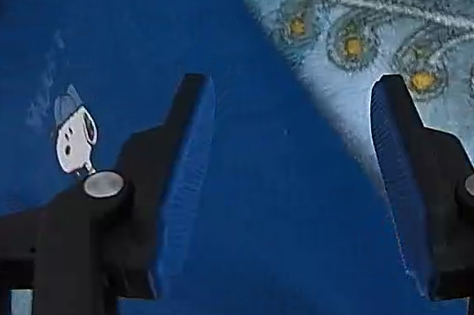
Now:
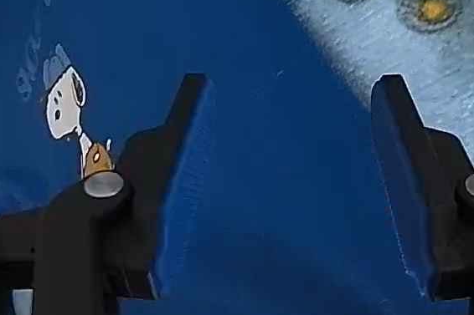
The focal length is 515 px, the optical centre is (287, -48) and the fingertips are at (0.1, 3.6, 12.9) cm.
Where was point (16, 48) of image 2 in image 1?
[28, 84]
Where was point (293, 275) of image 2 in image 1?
[292, 306]
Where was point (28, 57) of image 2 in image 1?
[39, 93]
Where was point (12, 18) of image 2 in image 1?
[25, 56]
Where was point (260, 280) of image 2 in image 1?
[262, 309]
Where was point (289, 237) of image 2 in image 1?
[289, 273]
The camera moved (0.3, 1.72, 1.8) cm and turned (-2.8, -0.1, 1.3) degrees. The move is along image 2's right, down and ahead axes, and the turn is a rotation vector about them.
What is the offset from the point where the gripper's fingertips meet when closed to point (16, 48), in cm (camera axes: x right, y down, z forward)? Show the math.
In image 1: (28, 84)
Lens distortion: noticeable, but triangulation still works here
With the camera's turn undone = (28, 84) rotated by (2.8, 0.1, -1.3) degrees = (35, 63)
Disparity in x = 35 − 16 = 19 px
Pixels from centre = 35 − 287 = -252 px
Depth = (focal length × move right − pixels from centre × move ahead) ÷ disparity = (515 × 0.3 − (-252) × 1.8) ÷ 19 = (154.5 − (-453.6)) ÷ 19 = 608.1 ÷ 19 = 32.0 cm
Right of the camera ≈ -19.0 cm
Down from the camera ≈ 6.7 cm
Offset = (right, down, depth) − fingertips = (-19.0, 6.7, 32.0) − (0.1, 3.6, 12.9) = (-19.1, 3.1, 19.1) cm
Would the fingertips close on that exact spot? no
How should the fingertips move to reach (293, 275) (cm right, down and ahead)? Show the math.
In image 1: (292, 306)
Lens distortion: too large to triangulate
Estimated depth ≈ 17.6 cm
Right of the camera ≈ 0.2 cm
Down from the camera ≈ 12.9 cm
Offset = (right, down, depth) − fingertips = (0.2, 12.9, 17.6) − (0.1, 3.6, 12.9) = (0.1, 9.3, 4.7) cm
Would the fingertips close on that exact spot? no
